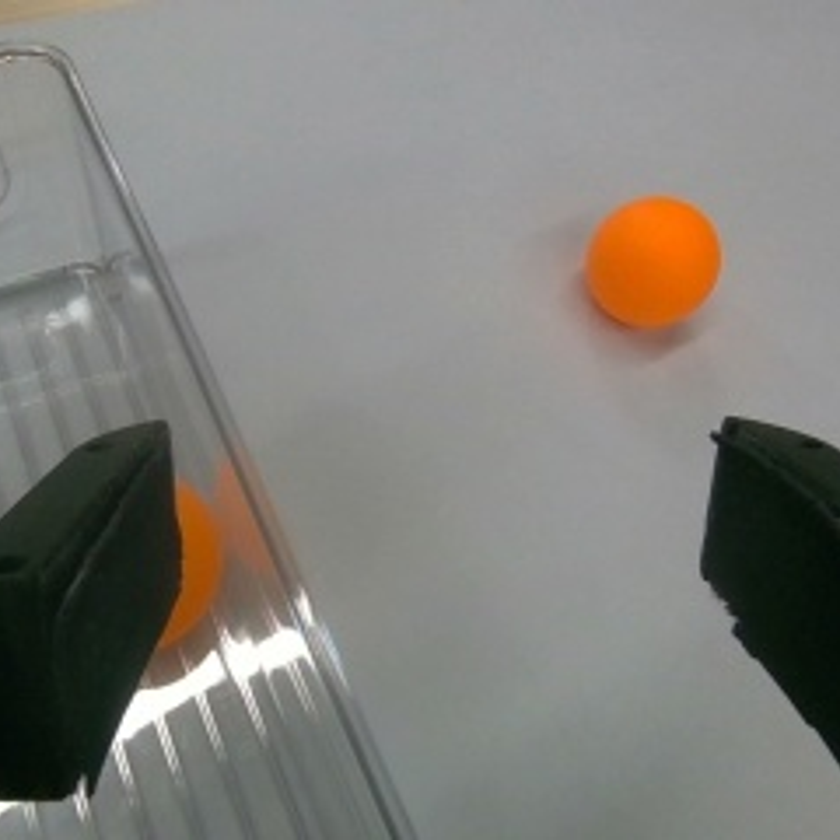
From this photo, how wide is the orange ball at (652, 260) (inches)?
About 1.5 in
